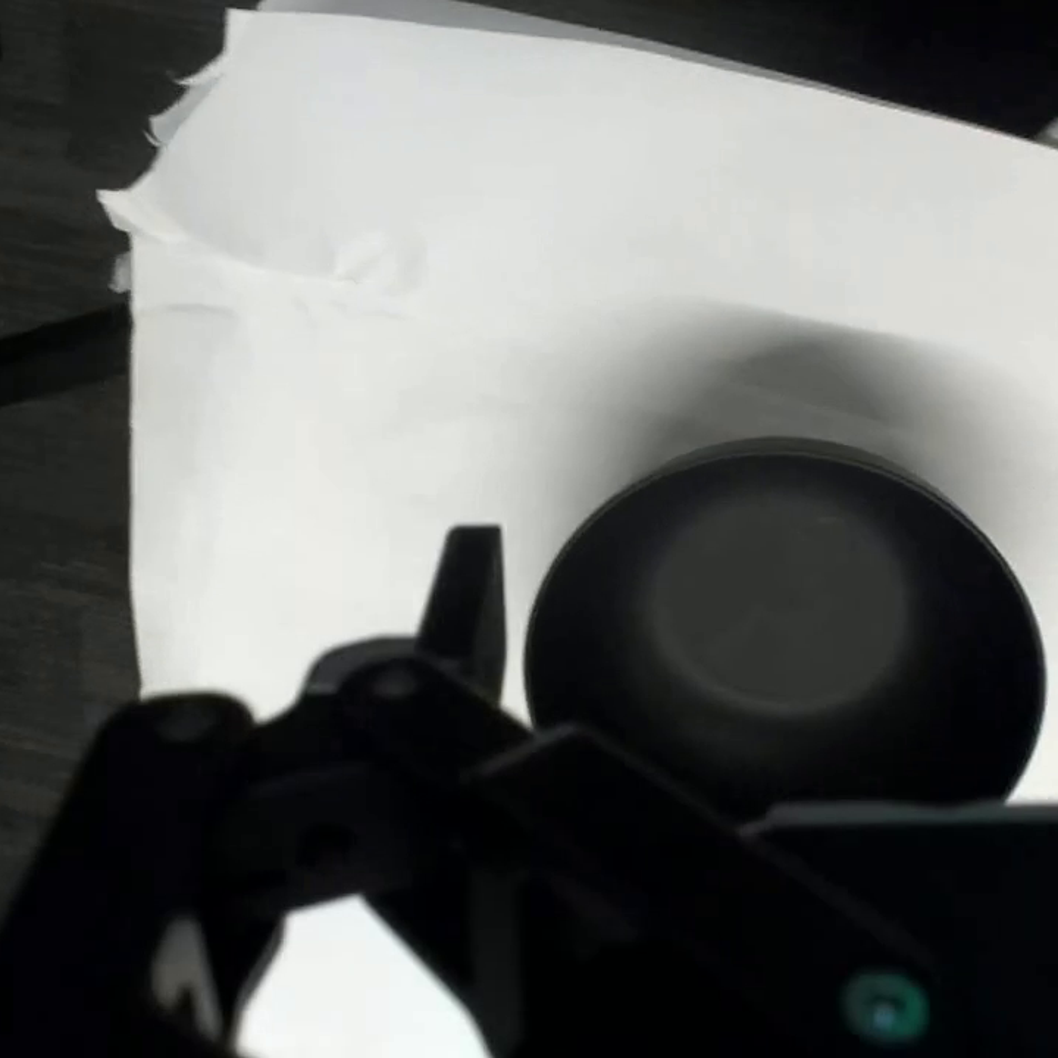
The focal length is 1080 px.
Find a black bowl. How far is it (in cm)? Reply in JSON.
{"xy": [783, 626], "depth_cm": 43.0}
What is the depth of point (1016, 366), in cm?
40.2
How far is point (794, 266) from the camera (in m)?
0.397
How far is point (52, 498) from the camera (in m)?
1.434
